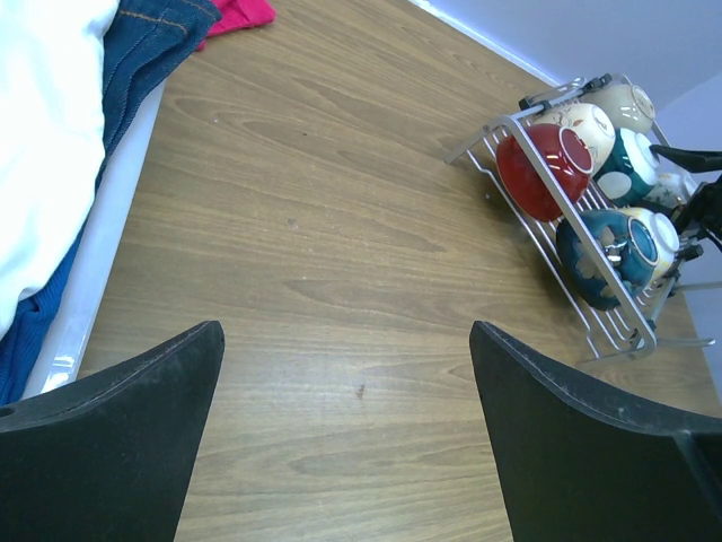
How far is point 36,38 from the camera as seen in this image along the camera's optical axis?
0.194m

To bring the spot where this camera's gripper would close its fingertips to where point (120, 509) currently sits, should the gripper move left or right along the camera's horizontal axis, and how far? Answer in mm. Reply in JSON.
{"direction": "left", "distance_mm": 43}

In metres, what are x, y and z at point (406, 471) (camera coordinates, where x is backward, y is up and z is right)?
(-0.356, -0.158, 0.035)

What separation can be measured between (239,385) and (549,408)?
259 millimetres

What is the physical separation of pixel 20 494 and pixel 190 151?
12.91 inches

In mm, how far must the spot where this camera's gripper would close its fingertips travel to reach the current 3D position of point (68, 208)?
129

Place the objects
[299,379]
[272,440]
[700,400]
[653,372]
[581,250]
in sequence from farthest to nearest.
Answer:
[700,400]
[653,372]
[581,250]
[299,379]
[272,440]

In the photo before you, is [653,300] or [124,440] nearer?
[124,440]

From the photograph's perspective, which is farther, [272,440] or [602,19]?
[602,19]

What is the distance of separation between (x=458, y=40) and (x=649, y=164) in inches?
12.73

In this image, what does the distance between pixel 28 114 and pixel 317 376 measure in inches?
9.45

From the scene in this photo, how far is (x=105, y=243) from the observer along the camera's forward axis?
196 millimetres

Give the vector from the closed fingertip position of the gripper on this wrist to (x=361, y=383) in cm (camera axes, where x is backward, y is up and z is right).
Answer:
(-21.3, -6.9, 0.4)

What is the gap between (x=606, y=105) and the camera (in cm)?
66.6

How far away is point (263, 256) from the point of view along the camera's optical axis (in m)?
0.354

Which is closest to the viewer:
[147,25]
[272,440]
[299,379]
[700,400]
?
[147,25]

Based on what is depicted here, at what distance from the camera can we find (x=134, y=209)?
312 mm

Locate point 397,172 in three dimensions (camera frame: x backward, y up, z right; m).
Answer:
(-0.475, 0.112, 0.036)

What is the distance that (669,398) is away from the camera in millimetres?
621

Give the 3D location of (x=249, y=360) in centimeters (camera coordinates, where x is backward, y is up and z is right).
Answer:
(-31.9, -6.1, -8.2)

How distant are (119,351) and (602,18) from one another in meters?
0.823

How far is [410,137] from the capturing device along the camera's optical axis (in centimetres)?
50.8

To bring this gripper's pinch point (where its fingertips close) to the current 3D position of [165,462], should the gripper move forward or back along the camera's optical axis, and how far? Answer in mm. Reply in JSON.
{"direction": "back", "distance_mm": 41}

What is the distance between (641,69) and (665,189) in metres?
0.323

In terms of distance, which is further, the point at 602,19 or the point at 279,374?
the point at 602,19

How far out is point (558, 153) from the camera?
463mm

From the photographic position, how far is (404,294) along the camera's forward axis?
42.0 cm
